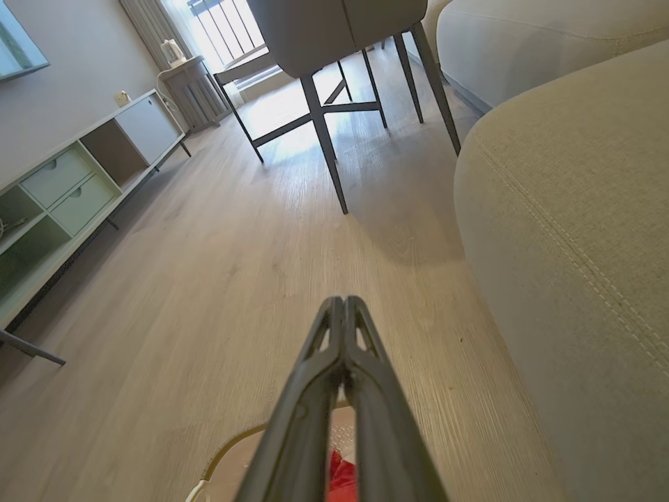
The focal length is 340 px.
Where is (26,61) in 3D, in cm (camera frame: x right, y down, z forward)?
(-186.5, -115.2, 202.8)

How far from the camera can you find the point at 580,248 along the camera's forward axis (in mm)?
253

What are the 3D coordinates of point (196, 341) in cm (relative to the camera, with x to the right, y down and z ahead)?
(-37.1, 24.4, 93.4)

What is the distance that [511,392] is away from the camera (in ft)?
1.664

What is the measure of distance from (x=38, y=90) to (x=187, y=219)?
1461 millimetres

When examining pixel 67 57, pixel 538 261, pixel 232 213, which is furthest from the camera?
pixel 67 57

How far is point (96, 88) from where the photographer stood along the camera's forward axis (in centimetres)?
254.8

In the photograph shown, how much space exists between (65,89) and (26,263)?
1.365m

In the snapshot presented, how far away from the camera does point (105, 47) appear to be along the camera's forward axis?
2.769 m

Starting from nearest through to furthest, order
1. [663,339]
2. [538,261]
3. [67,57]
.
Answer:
[663,339] → [538,261] → [67,57]

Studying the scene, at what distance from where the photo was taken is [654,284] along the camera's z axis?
0.675 feet

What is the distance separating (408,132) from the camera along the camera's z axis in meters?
1.356

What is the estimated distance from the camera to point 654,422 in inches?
7.86

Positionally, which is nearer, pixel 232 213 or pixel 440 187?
pixel 440 187

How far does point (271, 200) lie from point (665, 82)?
127.5 cm

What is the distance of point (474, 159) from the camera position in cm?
43.6

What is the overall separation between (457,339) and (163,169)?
2.852 m

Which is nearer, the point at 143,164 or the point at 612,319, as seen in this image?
the point at 612,319

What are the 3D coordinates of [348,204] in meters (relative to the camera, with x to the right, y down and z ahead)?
(0.048, -0.154, 1.140)

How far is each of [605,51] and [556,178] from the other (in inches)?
16.21

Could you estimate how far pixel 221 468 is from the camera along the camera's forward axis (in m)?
0.443

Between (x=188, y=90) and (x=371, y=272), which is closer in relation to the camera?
(x=371, y=272)

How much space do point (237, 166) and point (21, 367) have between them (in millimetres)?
1333
